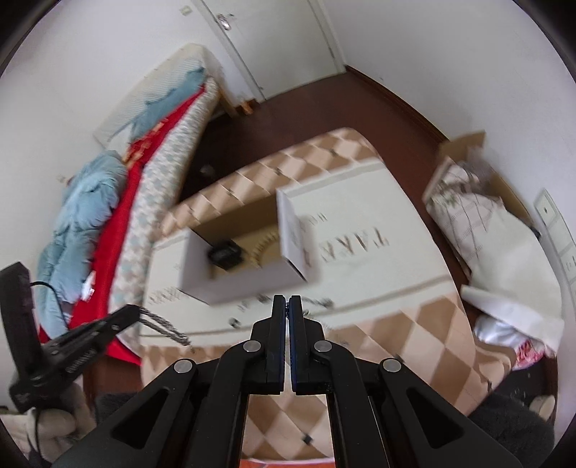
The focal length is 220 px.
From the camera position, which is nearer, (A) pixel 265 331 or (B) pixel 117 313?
(A) pixel 265 331

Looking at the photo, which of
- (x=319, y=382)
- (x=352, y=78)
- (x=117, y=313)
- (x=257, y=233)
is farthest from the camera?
(x=352, y=78)

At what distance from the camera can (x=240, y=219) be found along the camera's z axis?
0.360m

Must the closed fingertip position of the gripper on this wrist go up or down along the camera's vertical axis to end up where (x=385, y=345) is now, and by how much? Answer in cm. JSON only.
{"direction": "down", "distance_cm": 8.2}

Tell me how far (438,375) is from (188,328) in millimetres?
386

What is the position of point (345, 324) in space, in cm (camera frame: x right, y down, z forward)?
(7.3, 9.9, 25.7)

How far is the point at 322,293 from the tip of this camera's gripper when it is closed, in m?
0.168

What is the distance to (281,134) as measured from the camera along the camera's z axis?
1382 millimetres

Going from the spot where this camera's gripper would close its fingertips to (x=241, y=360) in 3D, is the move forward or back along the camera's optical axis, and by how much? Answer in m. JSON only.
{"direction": "back", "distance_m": 0.058}

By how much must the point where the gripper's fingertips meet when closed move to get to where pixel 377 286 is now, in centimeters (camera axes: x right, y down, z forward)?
(11.5, 1.6, 13.4)

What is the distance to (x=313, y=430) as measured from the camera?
199mm

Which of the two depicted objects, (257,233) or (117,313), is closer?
(117,313)

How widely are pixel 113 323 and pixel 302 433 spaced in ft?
0.815

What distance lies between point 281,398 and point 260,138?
156.8 cm

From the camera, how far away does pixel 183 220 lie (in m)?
0.510

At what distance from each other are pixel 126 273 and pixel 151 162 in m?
0.560

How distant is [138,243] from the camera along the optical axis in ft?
1.837

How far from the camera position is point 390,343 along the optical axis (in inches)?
8.76

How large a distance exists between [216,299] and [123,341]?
1.235 feet

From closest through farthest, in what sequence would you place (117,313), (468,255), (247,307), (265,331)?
1. (265,331)
2. (117,313)
3. (247,307)
4. (468,255)

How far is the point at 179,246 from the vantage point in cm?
46.7

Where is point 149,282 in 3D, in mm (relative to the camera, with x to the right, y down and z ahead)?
(-329, 90, 455)

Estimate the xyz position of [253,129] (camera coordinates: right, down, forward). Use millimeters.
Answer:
(-261, -924, 1592)

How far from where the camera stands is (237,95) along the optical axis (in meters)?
1.772

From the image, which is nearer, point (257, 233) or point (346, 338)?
point (346, 338)

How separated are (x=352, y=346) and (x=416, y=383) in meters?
0.203

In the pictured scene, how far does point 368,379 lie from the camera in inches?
2.55
